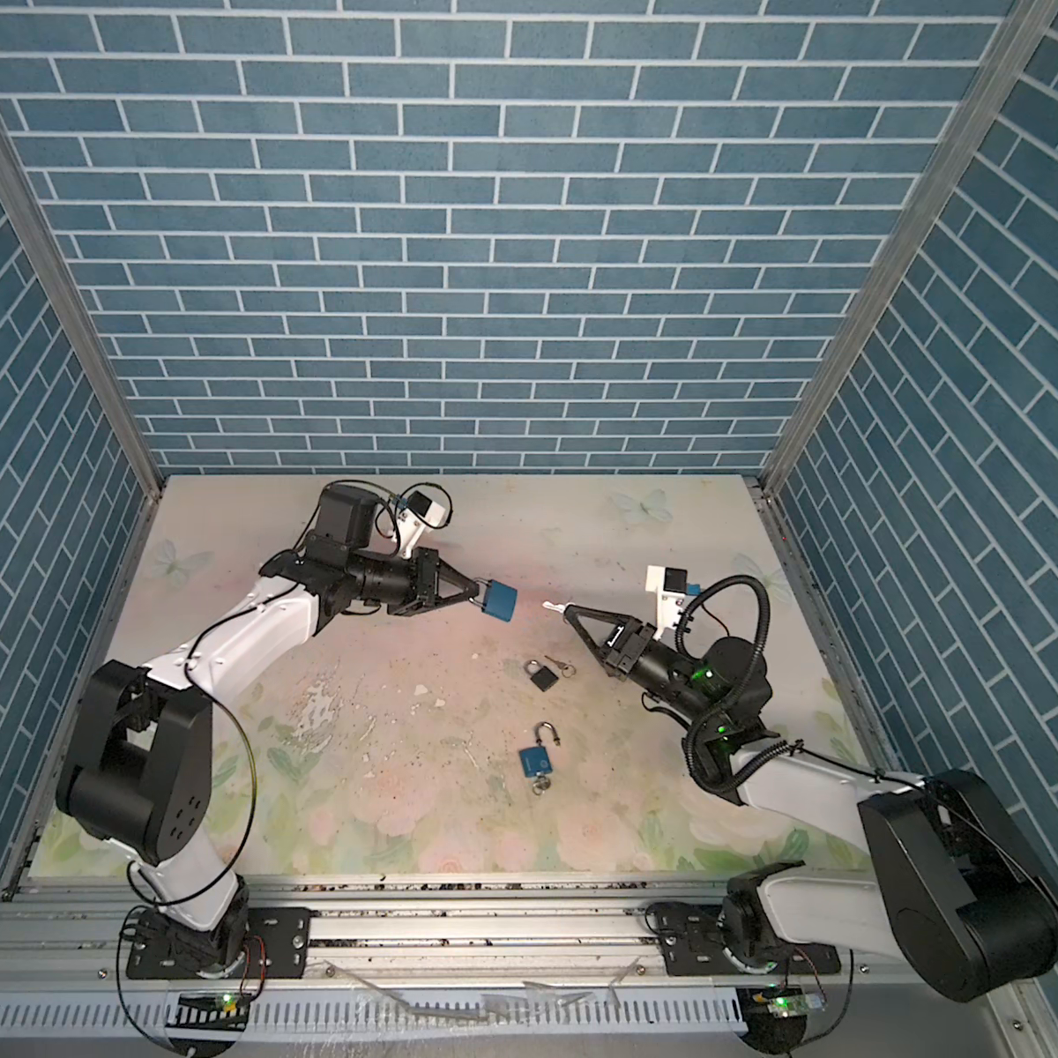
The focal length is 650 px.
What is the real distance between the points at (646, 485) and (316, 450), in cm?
63.4
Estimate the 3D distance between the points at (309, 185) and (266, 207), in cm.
6.9
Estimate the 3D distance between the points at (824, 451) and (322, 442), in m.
0.888
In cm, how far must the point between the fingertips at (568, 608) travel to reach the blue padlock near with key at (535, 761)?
23.4
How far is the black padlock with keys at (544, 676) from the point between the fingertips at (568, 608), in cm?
21.5
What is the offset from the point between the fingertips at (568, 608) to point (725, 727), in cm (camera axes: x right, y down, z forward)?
14.2, 11.2, -11.7
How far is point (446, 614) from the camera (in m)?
1.056
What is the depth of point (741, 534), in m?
1.175
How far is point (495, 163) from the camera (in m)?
0.836
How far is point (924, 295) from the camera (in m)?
0.891
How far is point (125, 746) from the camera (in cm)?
50.5
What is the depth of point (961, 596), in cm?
82.6
